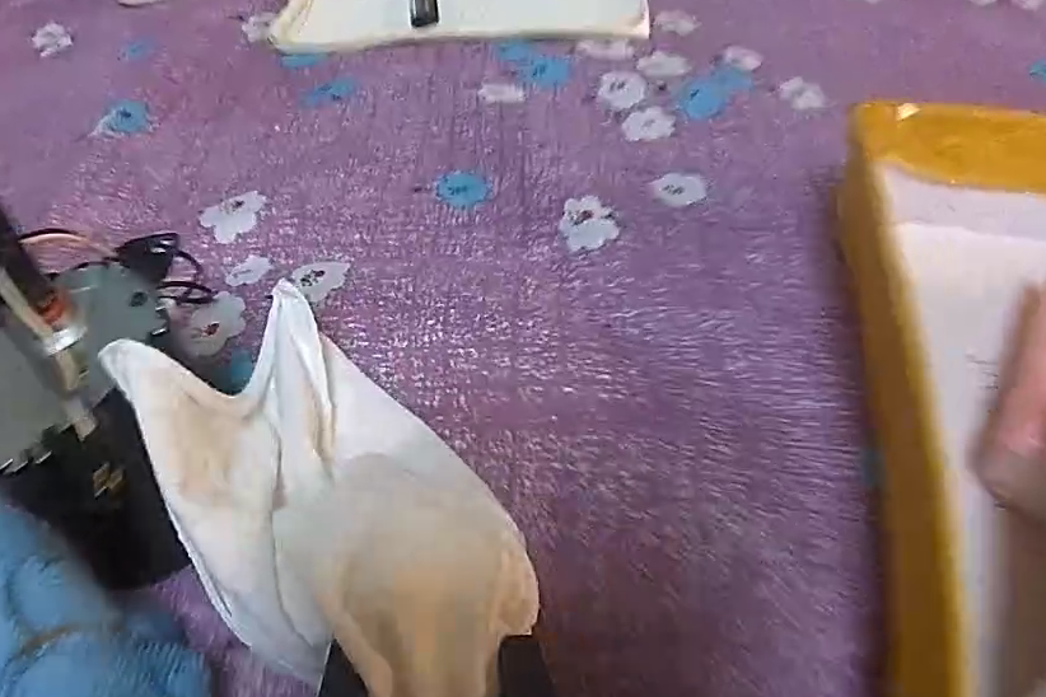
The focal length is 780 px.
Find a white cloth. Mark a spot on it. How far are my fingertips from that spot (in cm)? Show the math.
Where the fingertips would meet: at (428, 668), depth ≈ 12.9 cm
White cloth: at (255, 483), depth ≈ 14.3 cm
Ahead = object depth - fingertip depth = 14.3 - 12.9 = 1.4 cm
Right of the fingertips ≈ -3.2 cm
Down from the fingertips ≈ -3.1 cm
Total distance = √(ahead² + right² + down²) = √(1.4² + (-3.2)² + (-3.1)²) = 4.7 cm
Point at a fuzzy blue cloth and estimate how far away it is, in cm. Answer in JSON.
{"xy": [50, 678], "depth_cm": 12.3}
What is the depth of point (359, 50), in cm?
31.3
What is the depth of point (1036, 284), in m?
0.18
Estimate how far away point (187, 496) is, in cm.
13.7
